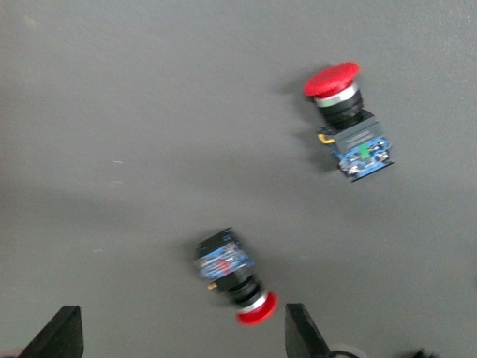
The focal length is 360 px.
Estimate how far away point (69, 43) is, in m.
0.264
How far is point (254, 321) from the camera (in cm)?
30.6
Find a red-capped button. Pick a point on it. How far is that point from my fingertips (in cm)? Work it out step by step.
Where the fingertips would meet: pixel (185, 329), depth ≈ 16.4 cm
Red-capped button: pixel (333, 80), depth ≈ 23.5 cm
Forward = object depth - fingertip depth = 23.5 - 16.4 = 7.1 cm
Right of the fingertips ≈ 9.2 cm
Down from the fingertips ≈ -13.5 cm
Distance = √(forward² + right² + down²) = √(7.1² + 9.2² + (-13.5)²) = 17.8 cm
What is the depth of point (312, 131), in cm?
28.1
